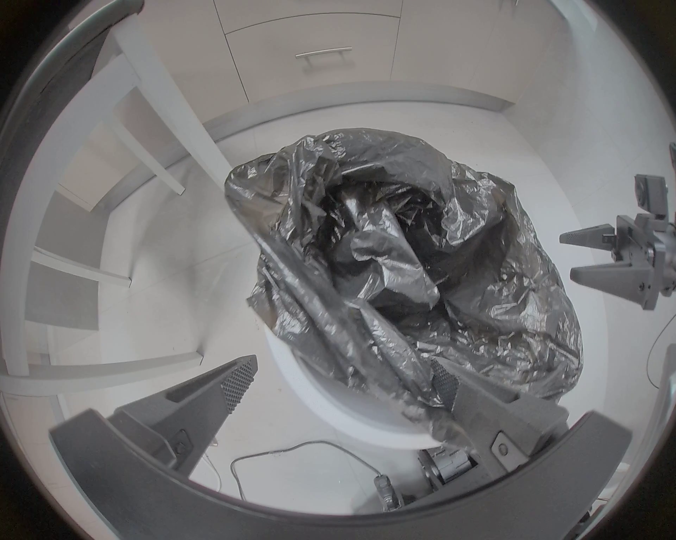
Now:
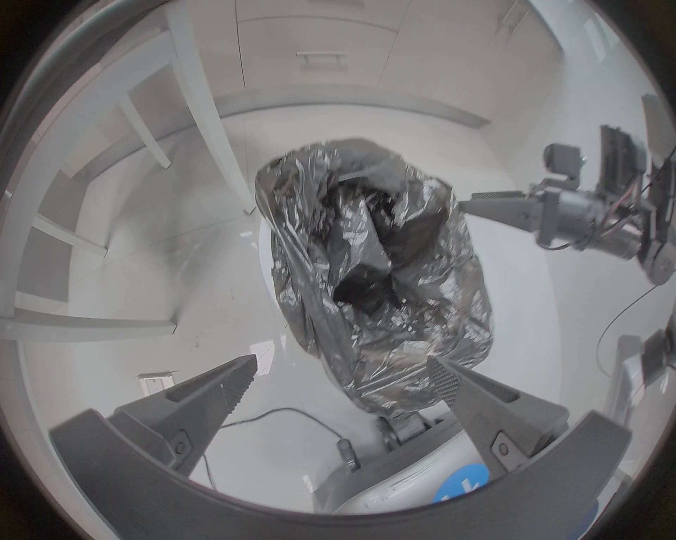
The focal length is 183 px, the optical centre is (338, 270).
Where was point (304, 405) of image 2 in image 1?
[339, 438]
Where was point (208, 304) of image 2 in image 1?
[233, 335]
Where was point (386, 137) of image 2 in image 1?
[409, 133]
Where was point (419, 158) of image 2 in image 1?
[448, 151]
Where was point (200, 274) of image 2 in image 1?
[223, 304]
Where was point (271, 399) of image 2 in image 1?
[304, 432]
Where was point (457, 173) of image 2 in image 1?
[491, 163]
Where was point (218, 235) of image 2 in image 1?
[239, 260]
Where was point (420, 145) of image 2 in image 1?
[447, 136]
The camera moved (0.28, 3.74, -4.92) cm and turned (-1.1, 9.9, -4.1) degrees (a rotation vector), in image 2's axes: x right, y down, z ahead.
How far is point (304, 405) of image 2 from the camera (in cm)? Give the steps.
Match in image 1: (339, 438)
Lens distortion: too large to triangulate
Estimated depth ~ 33.3 cm
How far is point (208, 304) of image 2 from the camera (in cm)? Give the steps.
Match in image 1: (233, 335)
Lens distortion: too large to triangulate
Estimated depth ~ 34.4 cm
